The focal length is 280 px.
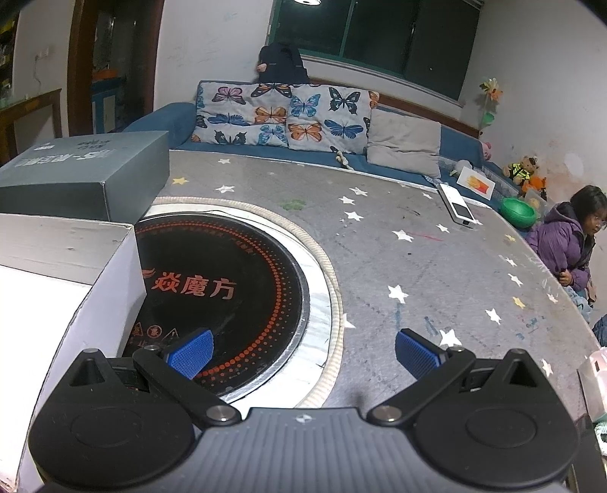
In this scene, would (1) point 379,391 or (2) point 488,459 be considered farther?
(1) point 379,391

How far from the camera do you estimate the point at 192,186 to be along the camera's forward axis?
0.369 metres

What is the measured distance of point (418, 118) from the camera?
5.574 ft

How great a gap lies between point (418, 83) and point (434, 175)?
1.292 metres

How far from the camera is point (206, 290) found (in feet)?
0.771

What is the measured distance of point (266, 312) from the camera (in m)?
0.229

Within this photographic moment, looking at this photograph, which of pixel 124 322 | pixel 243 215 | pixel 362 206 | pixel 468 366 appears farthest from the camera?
pixel 362 206

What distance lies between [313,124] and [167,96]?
1.114m

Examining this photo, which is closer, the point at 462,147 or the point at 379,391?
the point at 379,391

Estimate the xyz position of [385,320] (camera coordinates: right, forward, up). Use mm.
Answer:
(72, 237, -51)

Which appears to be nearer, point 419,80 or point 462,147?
point 462,147

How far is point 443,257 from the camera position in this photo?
340 mm

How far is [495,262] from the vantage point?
0.361 meters

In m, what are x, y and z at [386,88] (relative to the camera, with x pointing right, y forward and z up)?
(0.758, 2.157, 1.585)

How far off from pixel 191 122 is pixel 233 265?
157.7 centimetres

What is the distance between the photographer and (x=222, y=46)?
1472 mm

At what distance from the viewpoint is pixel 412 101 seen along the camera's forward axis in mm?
2235

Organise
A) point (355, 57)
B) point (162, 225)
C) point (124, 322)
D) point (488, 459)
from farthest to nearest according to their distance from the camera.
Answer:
point (355, 57) → point (162, 225) → point (124, 322) → point (488, 459)

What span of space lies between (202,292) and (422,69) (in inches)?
119.01

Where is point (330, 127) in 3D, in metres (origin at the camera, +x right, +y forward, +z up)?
(0.173, 1.655, 0.854)

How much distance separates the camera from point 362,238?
33.6 cm

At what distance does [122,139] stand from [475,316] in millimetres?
495

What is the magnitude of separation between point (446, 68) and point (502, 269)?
2930mm
